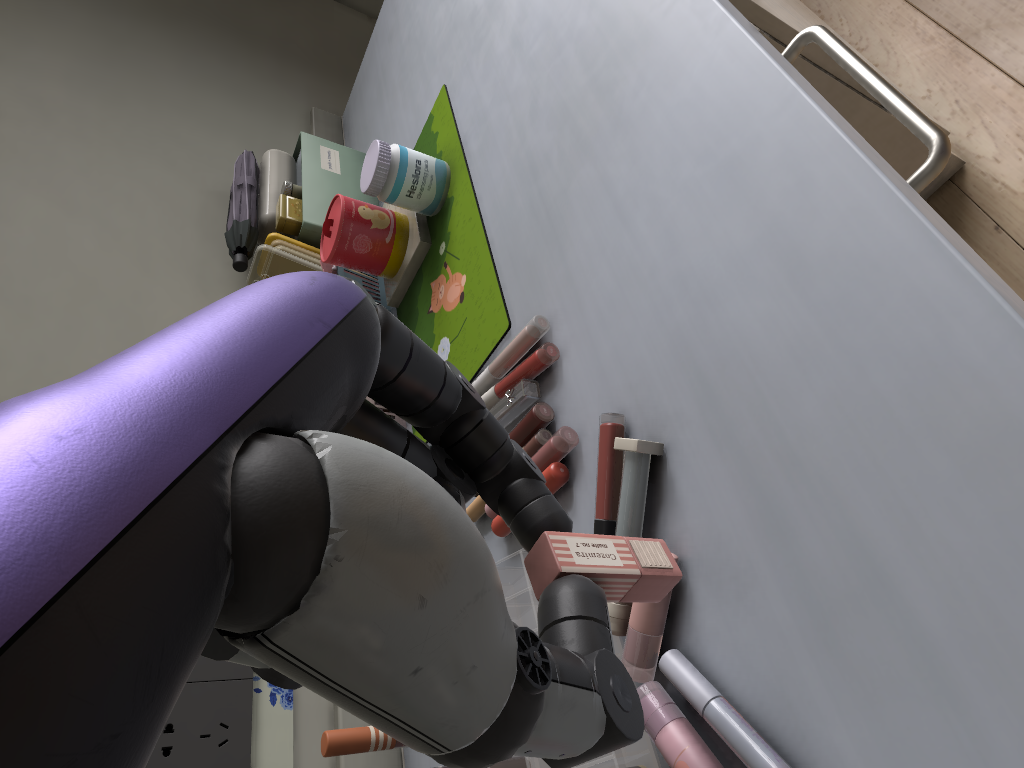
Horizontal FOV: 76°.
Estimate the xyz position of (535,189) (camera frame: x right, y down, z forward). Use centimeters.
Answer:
(2.0, -16.3, 55.0)

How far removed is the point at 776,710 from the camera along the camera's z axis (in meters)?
0.286

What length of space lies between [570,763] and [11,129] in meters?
1.045

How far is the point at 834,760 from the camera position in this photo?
0.261m

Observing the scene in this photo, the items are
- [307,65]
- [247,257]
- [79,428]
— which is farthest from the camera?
[307,65]

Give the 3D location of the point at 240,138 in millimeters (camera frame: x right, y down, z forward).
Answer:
(-453, -410, 1093)

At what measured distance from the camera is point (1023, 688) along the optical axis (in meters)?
0.213

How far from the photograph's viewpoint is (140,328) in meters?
0.765

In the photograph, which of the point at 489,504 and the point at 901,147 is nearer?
the point at 489,504

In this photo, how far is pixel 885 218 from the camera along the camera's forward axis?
27.9cm

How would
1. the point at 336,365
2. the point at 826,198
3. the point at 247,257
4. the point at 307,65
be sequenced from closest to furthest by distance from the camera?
the point at 336,365, the point at 826,198, the point at 247,257, the point at 307,65

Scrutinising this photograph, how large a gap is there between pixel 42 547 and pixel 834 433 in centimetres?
28.2

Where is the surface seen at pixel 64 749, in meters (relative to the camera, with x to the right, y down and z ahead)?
(-0.054, 0.044, 0.079)

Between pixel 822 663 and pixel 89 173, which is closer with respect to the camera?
pixel 822 663

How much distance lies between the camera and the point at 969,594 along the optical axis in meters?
0.230

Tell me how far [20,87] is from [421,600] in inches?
44.50

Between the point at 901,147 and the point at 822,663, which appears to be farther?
the point at 901,147

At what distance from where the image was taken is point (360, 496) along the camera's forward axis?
5.08 inches

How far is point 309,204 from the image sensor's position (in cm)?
86.2

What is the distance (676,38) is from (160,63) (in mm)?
1043

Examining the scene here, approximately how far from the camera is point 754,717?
295 millimetres

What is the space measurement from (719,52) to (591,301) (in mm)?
168

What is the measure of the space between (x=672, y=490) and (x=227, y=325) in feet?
0.893
